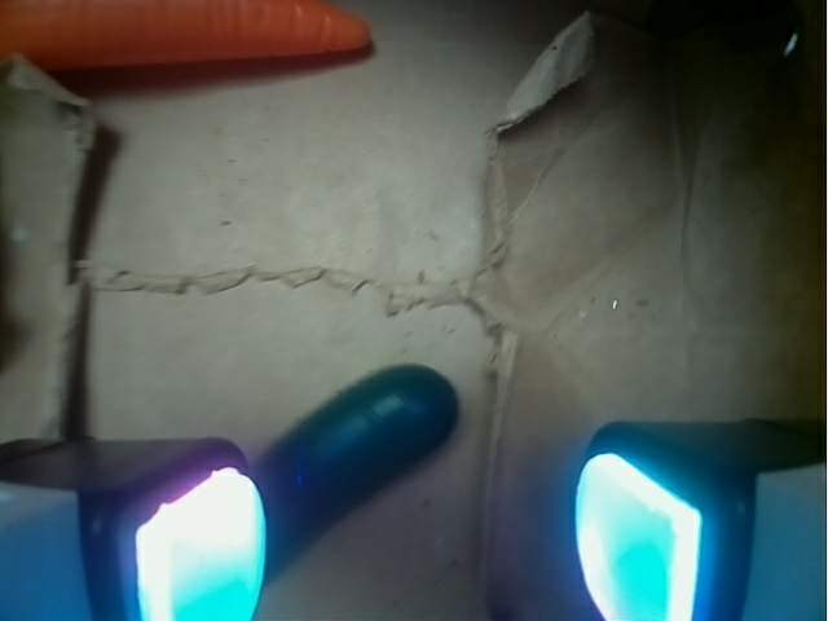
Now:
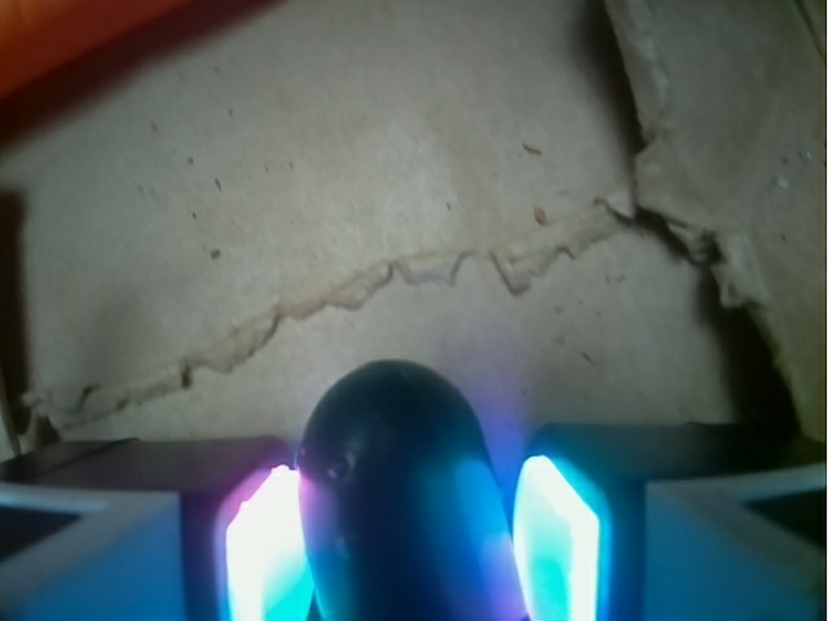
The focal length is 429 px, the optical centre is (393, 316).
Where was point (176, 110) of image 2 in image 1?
[235, 125]
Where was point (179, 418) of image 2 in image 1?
[169, 309]
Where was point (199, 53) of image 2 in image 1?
[262, 93]
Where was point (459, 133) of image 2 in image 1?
[395, 209]
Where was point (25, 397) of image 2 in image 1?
[81, 262]
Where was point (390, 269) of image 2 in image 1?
[321, 273]
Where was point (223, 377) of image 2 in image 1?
[203, 296]
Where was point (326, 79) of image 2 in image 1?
[331, 143]
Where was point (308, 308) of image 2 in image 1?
[266, 276]
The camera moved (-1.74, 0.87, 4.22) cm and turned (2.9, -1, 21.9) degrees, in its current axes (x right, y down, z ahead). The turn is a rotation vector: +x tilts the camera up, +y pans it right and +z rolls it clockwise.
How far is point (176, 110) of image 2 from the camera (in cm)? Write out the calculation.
Same point in image 1: (235, 125)
Lens distortion: too large to triangulate
Depth: about 6.8 cm
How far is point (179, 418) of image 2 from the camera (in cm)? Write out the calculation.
Same point in image 1: (169, 309)
Lens distortion: small
With the camera's turn undone = (169, 309) rotated by (-2.9, 1, -21.9) degrees = (195, 413)
Parallax in x = 195 - 179 = 16 px
Pixels from centre = 195 - 393 = -198 px
Depth = (focal length * move right - pixels from centre * move ahead) / parallax = (429 * (-1.74) - (-198) * 4.22) / 16 = (-746.46 - (-835.56)) / 16 = 89.1 / 16 = 5.6 cm
